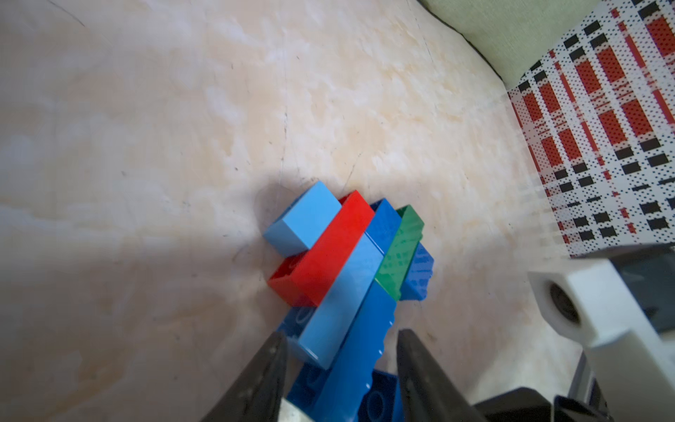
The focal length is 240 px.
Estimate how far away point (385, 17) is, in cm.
29.4
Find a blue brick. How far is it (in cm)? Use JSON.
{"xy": [294, 233], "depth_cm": 11.4}
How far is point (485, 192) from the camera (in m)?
0.329
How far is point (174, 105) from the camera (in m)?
0.124
